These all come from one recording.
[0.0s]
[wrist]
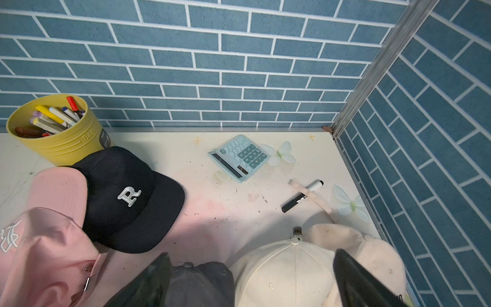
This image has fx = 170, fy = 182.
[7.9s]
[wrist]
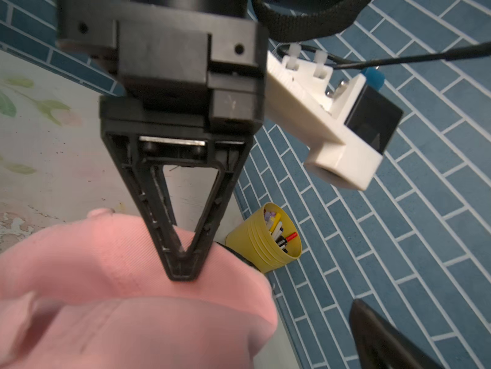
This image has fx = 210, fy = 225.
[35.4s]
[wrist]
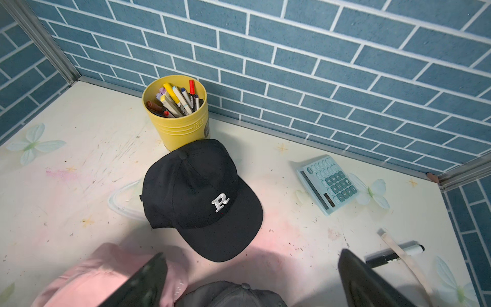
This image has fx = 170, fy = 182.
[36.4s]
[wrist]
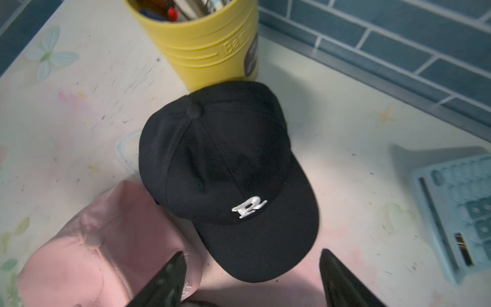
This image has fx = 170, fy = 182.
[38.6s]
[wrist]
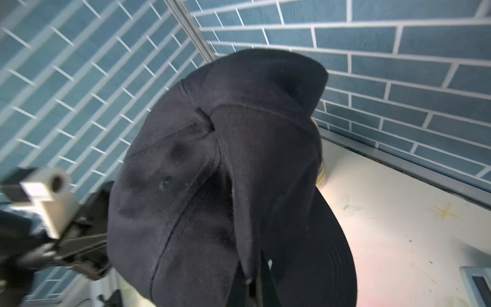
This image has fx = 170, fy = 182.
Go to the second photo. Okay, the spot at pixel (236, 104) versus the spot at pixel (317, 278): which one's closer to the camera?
spot at pixel (236, 104)
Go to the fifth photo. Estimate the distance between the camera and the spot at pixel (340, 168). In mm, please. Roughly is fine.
414
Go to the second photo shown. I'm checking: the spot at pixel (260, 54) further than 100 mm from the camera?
No
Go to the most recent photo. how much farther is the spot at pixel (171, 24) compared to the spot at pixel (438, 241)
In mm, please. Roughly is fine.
247
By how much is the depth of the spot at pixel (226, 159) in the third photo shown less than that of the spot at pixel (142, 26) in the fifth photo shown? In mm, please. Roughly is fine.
137
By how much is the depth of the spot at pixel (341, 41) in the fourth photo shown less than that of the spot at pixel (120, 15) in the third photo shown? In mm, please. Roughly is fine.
123
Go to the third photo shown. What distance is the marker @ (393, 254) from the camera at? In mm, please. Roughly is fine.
376
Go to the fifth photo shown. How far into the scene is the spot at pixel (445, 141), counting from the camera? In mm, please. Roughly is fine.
283
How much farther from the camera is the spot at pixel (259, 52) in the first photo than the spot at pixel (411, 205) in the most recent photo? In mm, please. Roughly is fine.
106
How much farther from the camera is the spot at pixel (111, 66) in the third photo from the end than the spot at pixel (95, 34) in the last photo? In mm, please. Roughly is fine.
80
